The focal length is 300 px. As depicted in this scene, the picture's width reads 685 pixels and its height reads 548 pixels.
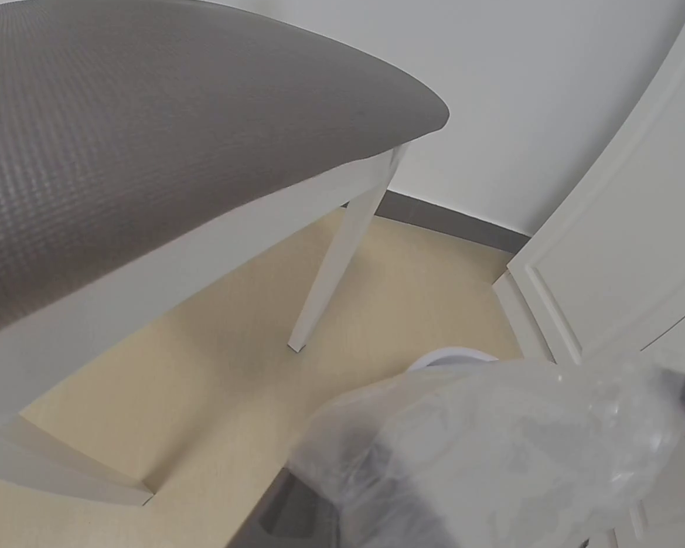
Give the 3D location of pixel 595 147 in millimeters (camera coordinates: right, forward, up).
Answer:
(806, 743, 395)

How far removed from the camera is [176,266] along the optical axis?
0.335 ft

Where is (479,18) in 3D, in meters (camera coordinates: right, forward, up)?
(0.304, 0.504, 0.561)

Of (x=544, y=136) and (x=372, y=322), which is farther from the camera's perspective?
(x=544, y=136)

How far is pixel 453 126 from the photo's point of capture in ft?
2.321

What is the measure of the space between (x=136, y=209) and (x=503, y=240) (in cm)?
116.8

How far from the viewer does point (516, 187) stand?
2.826 ft

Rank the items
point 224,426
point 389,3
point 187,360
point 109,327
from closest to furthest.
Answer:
point 109,327, point 224,426, point 187,360, point 389,3

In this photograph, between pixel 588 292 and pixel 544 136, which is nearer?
pixel 588 292

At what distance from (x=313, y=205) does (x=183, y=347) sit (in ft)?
1.272

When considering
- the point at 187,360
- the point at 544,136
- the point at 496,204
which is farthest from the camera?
the point at 496,204

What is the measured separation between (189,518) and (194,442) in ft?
0.337

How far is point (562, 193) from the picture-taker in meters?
0.879

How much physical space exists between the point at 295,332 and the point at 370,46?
23.86 inches

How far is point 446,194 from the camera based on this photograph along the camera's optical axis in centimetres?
86.8

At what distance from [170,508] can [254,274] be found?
0.427m

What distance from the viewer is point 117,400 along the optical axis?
352 mm

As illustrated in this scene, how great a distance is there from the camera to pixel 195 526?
0.957ft

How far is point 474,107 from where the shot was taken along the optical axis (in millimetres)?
669

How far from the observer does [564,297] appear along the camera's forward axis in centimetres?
62.0

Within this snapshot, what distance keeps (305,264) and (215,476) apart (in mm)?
446

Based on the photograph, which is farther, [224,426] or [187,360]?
[187,360]

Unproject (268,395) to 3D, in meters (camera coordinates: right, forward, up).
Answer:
(-0.115, 0.449, -0.190)
